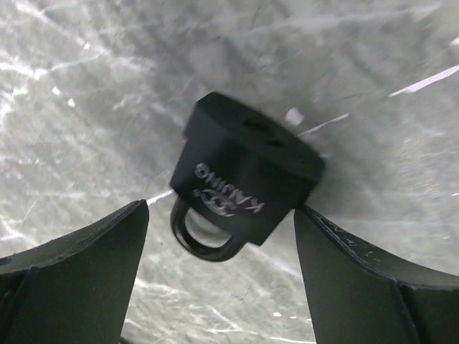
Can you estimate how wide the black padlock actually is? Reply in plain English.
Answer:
Around 2.0 inches, I'd say.
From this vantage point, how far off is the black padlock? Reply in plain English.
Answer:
Maybe 4.8 inches.
